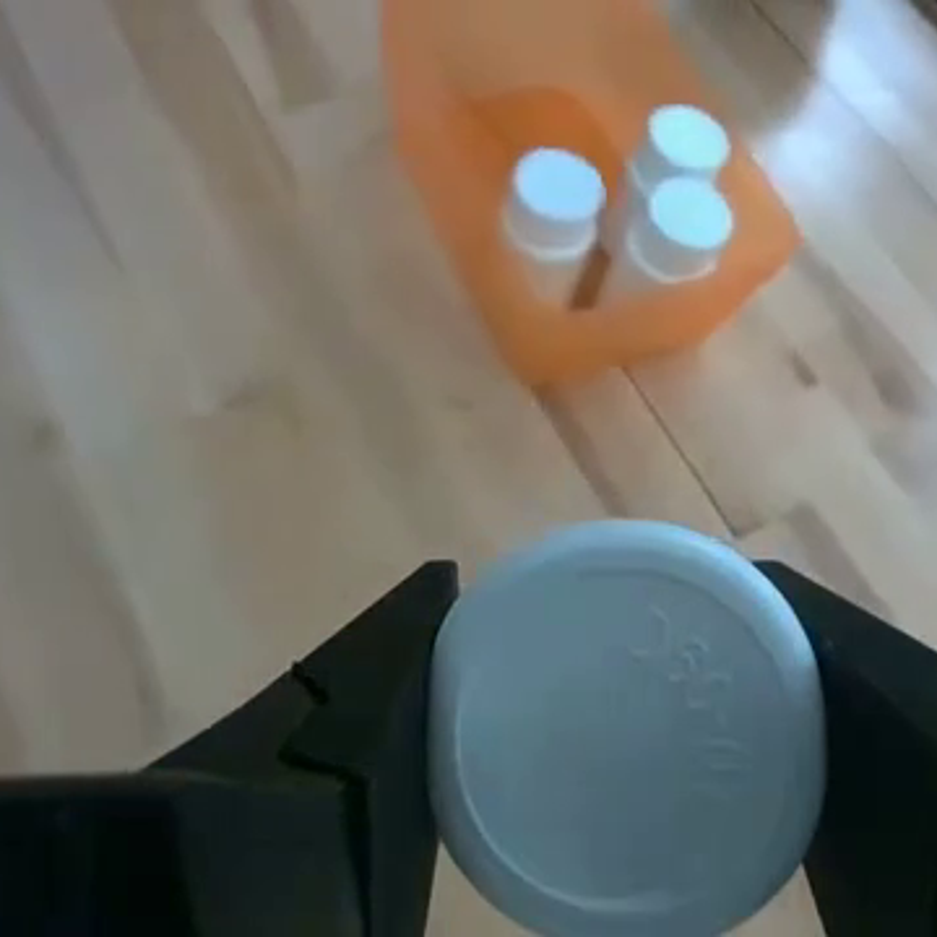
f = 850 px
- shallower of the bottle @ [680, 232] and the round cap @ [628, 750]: the round cap
